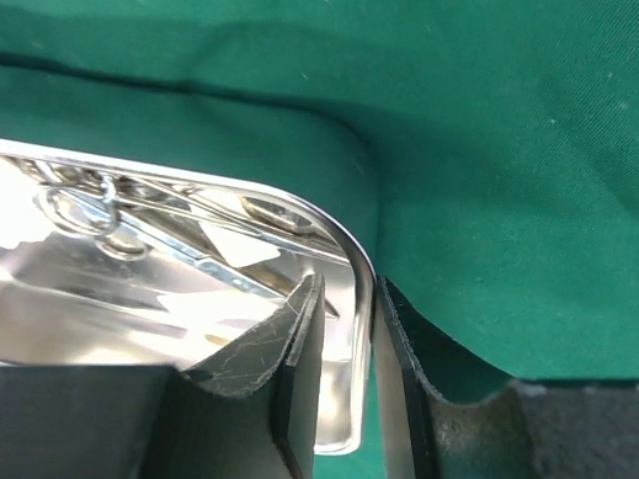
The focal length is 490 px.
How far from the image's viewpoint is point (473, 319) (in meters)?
0.20

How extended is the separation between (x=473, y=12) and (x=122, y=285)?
0.20 metres

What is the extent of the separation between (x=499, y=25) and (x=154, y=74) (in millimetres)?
104

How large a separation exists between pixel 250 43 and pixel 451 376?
10.7 centimetres

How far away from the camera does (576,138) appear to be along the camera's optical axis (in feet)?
0.42

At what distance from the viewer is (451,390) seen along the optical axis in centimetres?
6.5

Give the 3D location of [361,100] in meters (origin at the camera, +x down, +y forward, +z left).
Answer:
(-0.041, 0.140, -0.012)

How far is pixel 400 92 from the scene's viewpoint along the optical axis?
0.13m

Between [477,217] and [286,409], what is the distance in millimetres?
103

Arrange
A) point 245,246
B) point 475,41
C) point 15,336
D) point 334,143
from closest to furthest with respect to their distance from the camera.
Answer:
point 475,41
point 334,143
point 245,246
point 15,336

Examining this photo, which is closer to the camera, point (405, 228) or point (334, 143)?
point (334, 143)

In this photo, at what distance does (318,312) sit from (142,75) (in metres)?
0.09

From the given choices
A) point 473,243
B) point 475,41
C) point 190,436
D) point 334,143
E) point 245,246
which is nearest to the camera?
point 190,436

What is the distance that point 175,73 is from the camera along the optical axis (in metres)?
0.15

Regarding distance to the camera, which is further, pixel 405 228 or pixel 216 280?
pixel 216 280

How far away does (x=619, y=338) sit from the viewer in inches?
7.12

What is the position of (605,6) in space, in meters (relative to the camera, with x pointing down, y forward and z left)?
(-0.053, 0.104, -0.065)

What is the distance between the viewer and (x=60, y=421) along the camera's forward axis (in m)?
0.03

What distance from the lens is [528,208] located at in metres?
0.15

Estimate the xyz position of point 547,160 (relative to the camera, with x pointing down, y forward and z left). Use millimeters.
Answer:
(-23, 136, -66)

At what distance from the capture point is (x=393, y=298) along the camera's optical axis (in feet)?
0.39

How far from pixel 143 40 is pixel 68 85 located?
1.25 inches

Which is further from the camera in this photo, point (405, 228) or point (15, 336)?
point (15, 336)
